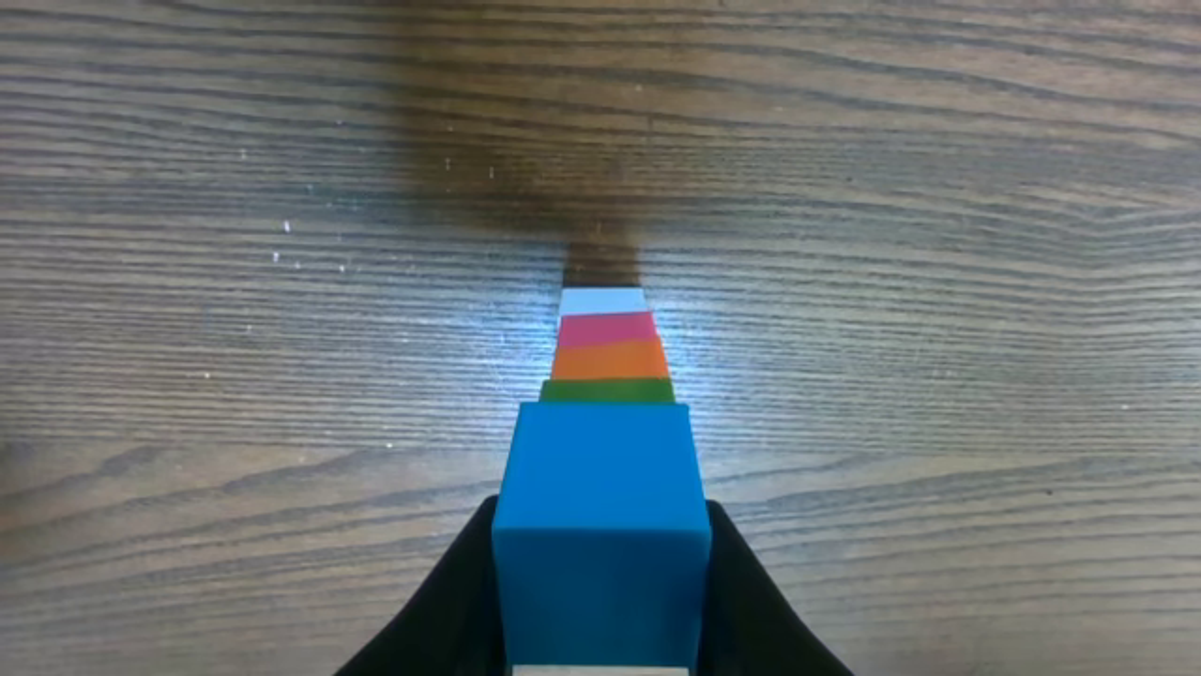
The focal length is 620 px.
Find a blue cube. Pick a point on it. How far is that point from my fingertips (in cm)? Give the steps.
Where the fingertips would meet: pixel (599, 533), depth ≈ 9.9 cm
Blue cube: pixel (603, 536), depth ≈ 7.9 cm
Ahead = object depth - fingertip depth = 7.9 - 9.9 = -2.0 cm
Right of the fingertips ≈ 0.0 cm
Down from the fingertips ≈ -0.6 cm
Distance = √(ahead² + right² + down²) = √((-2.0)² + 0.0² + (-0.6)²) = 2.1 cm
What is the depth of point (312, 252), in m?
0.19
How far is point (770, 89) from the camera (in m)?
0.18
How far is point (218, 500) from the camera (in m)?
0.23
